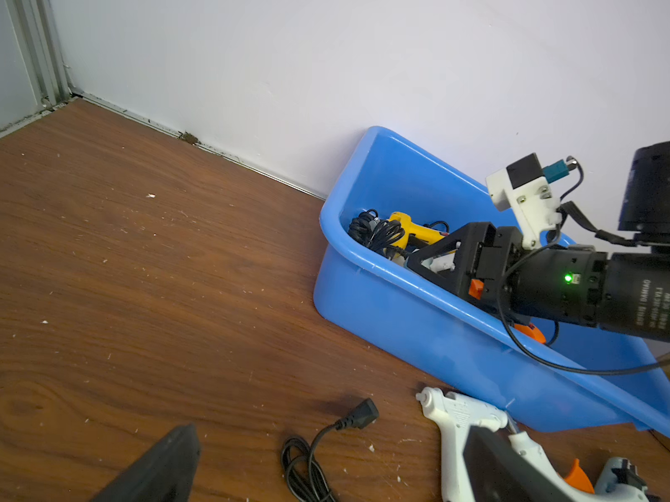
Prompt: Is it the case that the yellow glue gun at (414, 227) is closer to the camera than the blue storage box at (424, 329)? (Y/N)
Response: N

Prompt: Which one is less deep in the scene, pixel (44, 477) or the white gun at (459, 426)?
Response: Pixel (44, 477) sits closer.

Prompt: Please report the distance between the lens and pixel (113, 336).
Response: Looks like 229mm.

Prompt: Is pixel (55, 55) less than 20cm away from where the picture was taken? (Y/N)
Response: N

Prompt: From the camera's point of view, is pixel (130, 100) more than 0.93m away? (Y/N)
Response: N

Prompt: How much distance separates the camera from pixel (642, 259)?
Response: The camera is 197mm from pixel (642, 259).

